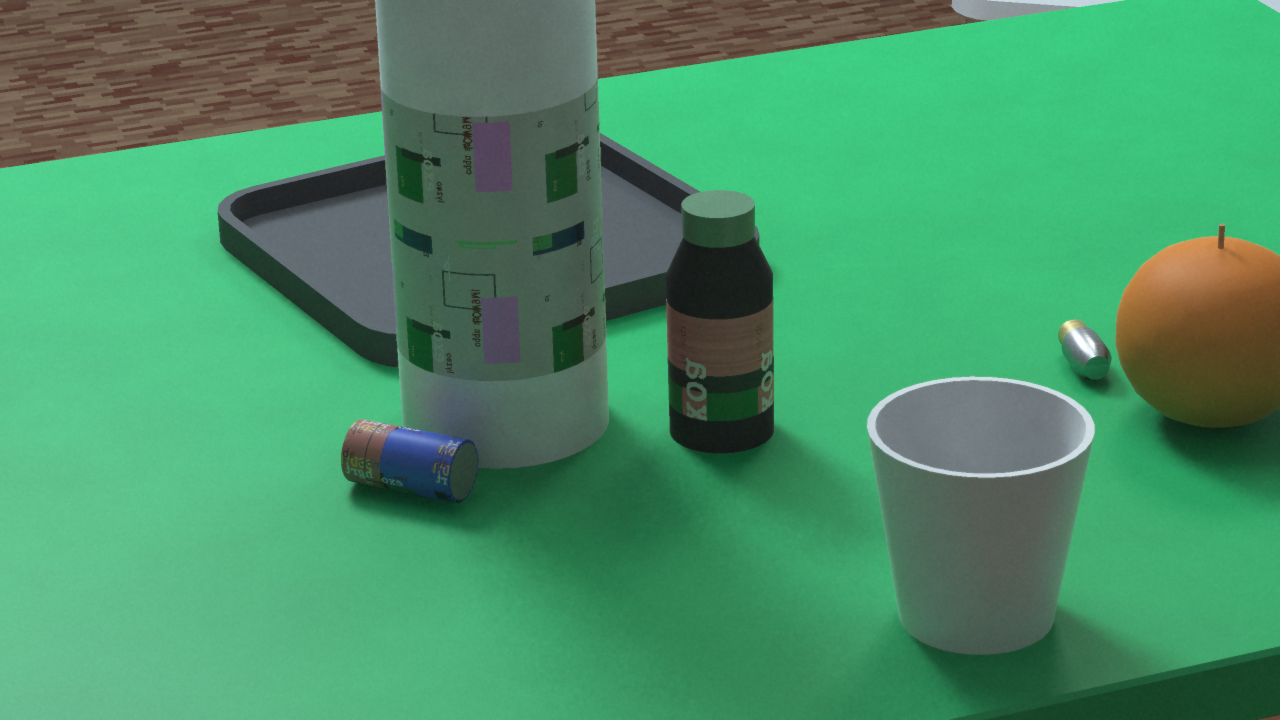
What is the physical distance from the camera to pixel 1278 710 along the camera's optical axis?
117.4cm

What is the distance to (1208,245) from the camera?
1308mm

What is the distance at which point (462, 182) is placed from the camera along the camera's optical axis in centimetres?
125.7

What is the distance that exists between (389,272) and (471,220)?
0.761 feet

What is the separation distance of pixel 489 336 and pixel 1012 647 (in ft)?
0.85

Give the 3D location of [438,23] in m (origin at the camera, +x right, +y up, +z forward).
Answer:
(-0.078, 0.131, 1.231)

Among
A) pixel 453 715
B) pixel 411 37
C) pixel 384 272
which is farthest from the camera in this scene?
pixel 384 272

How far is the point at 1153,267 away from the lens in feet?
4.29

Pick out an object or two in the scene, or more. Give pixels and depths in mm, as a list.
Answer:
- battery [409, 460]: 1275 mm
- plug [1084, 350]: 1364 mm

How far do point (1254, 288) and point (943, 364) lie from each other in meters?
0.16

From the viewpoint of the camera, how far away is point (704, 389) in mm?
1306

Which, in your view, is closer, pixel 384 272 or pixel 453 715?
pixel 453 715

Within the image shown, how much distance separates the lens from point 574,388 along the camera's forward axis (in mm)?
1308

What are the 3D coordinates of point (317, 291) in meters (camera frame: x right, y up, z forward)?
(-0.146, 0.031, 1.438)

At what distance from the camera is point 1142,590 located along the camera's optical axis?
3.951 feet

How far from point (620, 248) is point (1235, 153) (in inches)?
13.00

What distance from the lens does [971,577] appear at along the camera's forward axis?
1.15 meters

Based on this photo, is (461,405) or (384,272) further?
(384,272)
